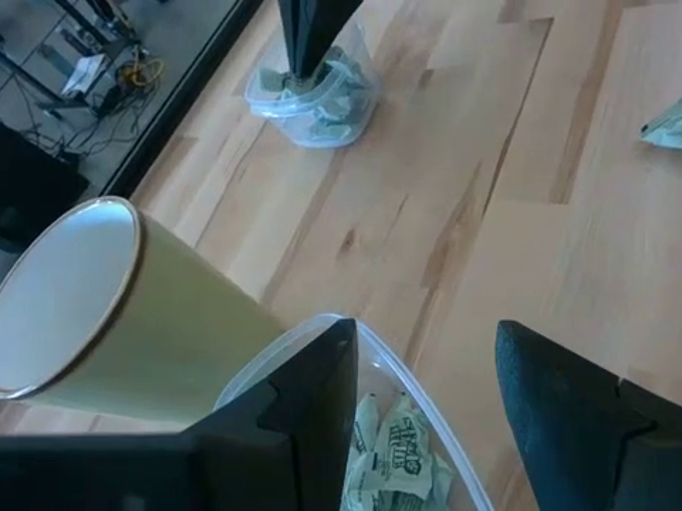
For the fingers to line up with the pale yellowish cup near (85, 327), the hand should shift 133 millimetres left.
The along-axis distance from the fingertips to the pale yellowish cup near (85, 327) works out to 69 millimetres.
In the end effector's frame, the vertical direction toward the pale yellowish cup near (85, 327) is down.
